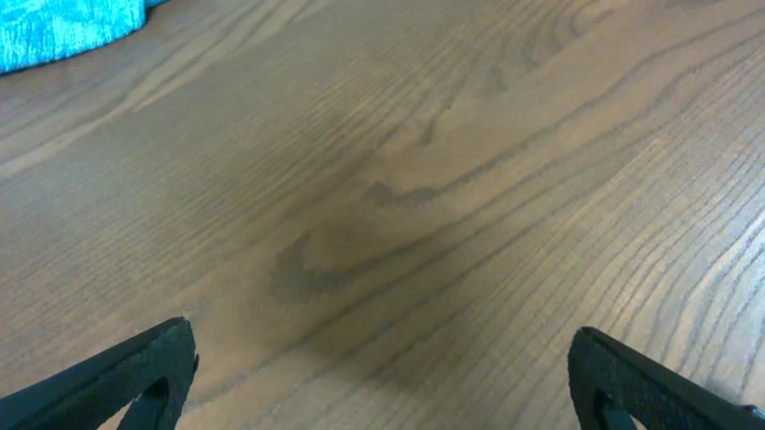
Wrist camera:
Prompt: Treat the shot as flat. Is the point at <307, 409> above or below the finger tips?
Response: below

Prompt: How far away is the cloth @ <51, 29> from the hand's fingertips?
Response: roughly 40.3 centimetres

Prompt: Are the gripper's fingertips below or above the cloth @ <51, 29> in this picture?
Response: below

